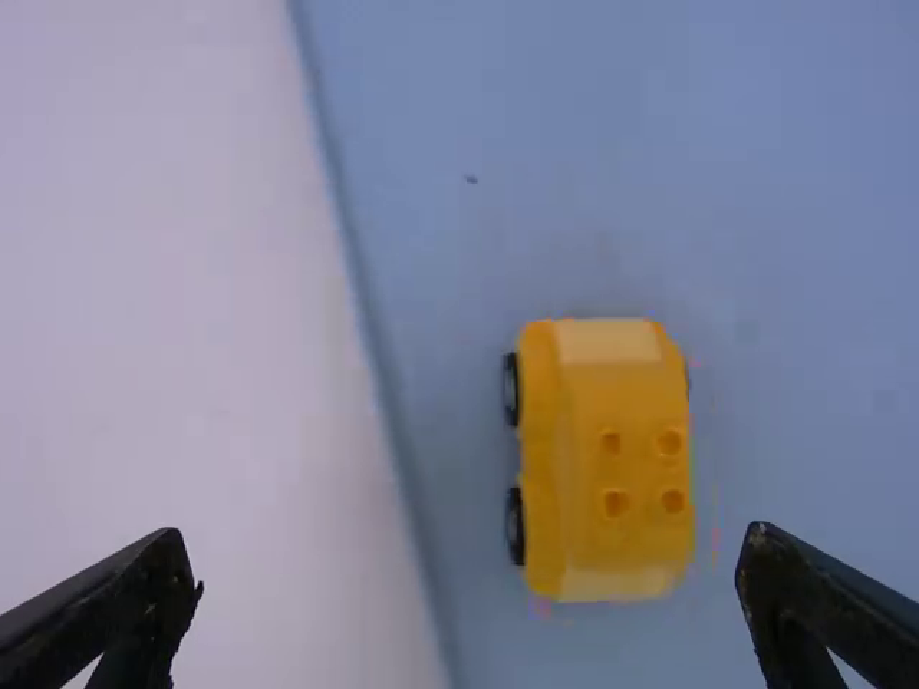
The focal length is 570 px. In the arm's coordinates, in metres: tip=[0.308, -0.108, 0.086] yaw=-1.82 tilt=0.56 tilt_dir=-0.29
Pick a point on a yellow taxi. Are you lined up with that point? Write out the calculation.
Yellow taxi: pixel (622, 475)
Spot straight below the gripper: (459, 476)
Offset right in the image ≈ 0.046 m
Offset up in the image ≈ 0.006 m
Image right, in the arm's axes = (cos(yaw), sin(yaw)) = (cos(-1.82), sin(-1.82)) = (-0.247, -0.969)
Image up, in the arm's axes = (-sin(yaw), cos(yaw)) = (0.969, -0.247)
Move = offset right × image right + offset up × image up = 0.046 × (-0.247, -0.969) + 0.006 × (0.969, -0.247) = (-0.006, -0.046) m
Target = tip + move = (0.308, -0.108) + (-0.006, -0.046) = (0.302, -0.154) m
Distance to move = √((-0.006)² + (-0.046)²) = 0.046 m
Lined up (within 0.02 m)? 0.046 ≥ 0.02, so no
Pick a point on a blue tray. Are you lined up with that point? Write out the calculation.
Blue tray: pixel (804, 216)
Spot straight below the gripper: (459, 476)
Offset right in the image ≈ 0.146 m
Offset up in the image ≈ 0.104 m
Image right, in the arm's axes = (cos(yaw), sin(yaw)) = (cos(-1.82), sin(-1.82)) = (-0.247, -0.969)
Image up, in the arm's axes = (-sin(yaw), cos(yaw)) = (0.969, -0.247)
Move = offset right × image right + offset up × image up = 0.146 × (-0.247, -0.969) + 0.104 × (0.969, -0.247) = (0.065, -0.167) m
Target = tip + move = (0.308, -0.108) + (0.065, -0.167) = (0.373, -0.275) m
Distance to move = √(0.065² + (-0.167)²) = 0.179 m
Lined up (within 0.02 m)? 0.179 ≥ 0.02, so no
